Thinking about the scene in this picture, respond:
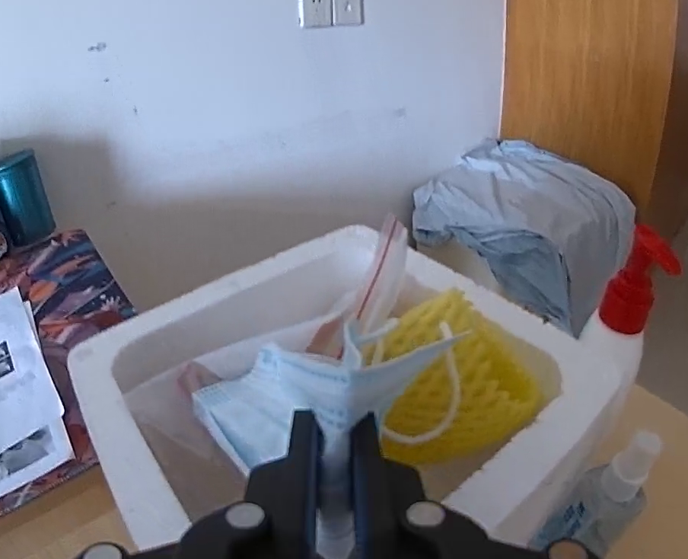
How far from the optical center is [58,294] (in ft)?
1.690

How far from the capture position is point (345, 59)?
3.398 ft

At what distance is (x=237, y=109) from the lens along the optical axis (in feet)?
2.998

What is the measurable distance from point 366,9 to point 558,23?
2.254ft

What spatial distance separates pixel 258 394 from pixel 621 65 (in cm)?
148.5

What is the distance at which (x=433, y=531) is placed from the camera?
7.1 centimetres

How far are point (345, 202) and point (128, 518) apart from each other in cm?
114.5

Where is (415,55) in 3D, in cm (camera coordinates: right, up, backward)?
(20.0, 61.7, -117.5)

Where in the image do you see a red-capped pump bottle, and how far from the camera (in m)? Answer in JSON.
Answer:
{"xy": [629, 312], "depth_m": 0.204}

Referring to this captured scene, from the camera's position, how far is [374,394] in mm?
109

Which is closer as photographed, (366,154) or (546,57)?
(366,154)

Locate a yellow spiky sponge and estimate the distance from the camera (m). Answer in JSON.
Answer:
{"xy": [469, 388], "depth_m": 0.164}

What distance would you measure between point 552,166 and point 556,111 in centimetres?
19.9

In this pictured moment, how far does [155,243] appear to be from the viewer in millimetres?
914

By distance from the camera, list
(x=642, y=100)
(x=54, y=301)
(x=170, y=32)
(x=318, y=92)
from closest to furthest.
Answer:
(x=54, y=301)
(x=170, y=32)
(x=318, y=92)
(x=642, y=100)

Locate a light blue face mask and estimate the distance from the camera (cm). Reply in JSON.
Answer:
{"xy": [286, 396], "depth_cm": 13.6}

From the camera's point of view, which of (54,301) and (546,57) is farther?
(546,57)

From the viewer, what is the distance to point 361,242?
259 mm

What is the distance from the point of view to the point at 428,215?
1324 mm

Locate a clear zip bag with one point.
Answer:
[381,282]

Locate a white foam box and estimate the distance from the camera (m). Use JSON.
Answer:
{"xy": [134, 396], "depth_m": 0.180}

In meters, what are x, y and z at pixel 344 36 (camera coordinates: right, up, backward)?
(0.004, 0.578, -1.002)

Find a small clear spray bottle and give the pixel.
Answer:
(613, 487)
